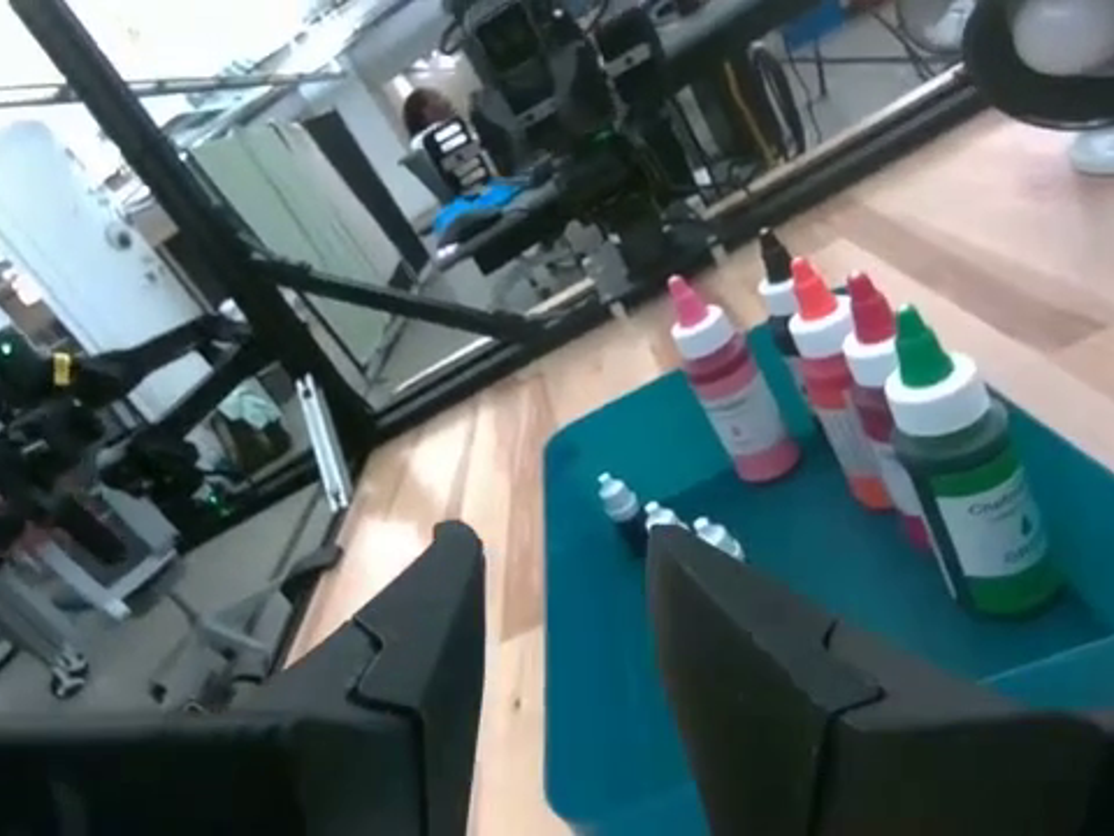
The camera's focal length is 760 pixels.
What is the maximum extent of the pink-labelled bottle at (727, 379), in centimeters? I'd put the pink-labelled bottle at (727, 379) at 11.8 centimeters.
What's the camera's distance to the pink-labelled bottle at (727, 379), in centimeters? I'd say 37.6 centimeters.
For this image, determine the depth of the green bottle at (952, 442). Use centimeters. 23.4 centimeters or so.
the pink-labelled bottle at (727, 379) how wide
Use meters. That'd be about 0.033 meters.
